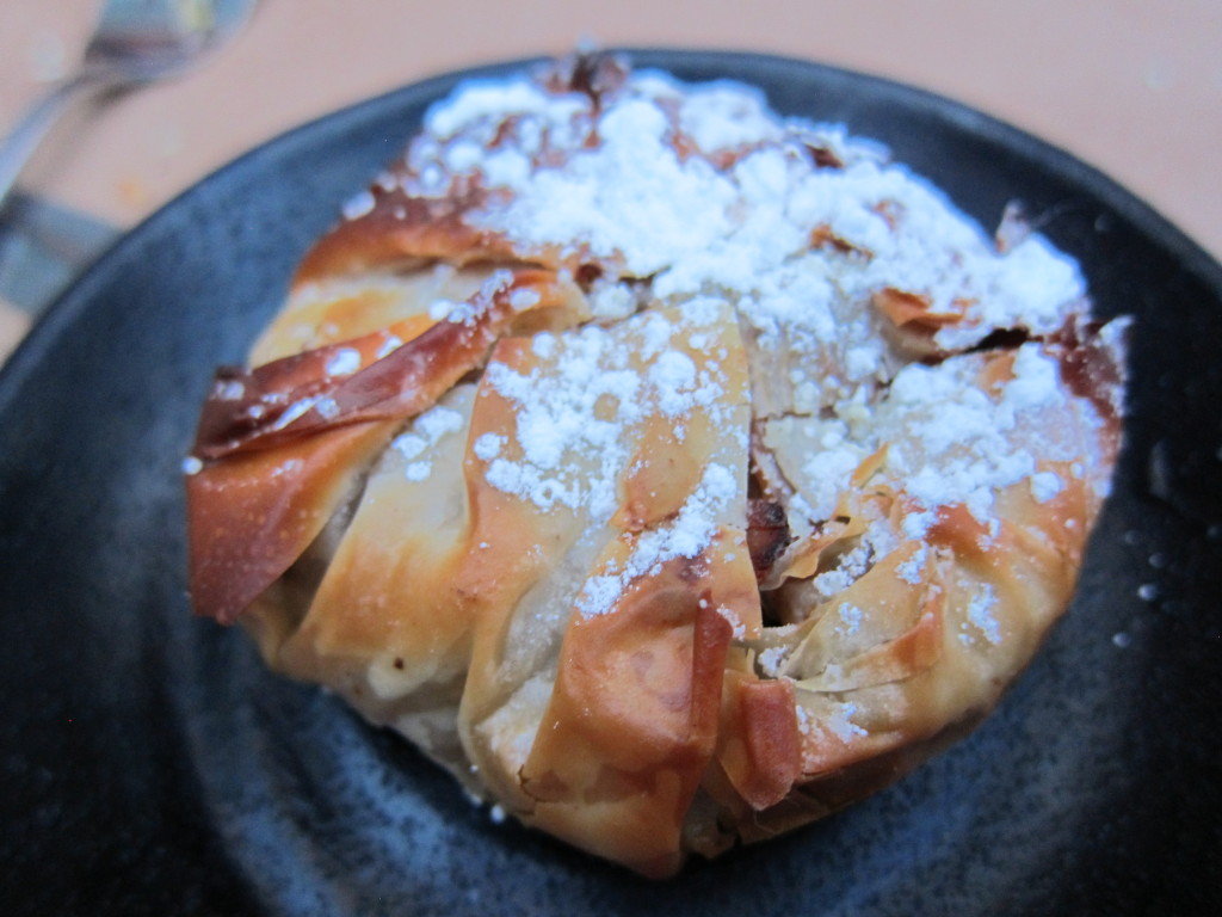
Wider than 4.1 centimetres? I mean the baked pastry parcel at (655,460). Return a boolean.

true

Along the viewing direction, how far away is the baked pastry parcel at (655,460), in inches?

6.0 inches

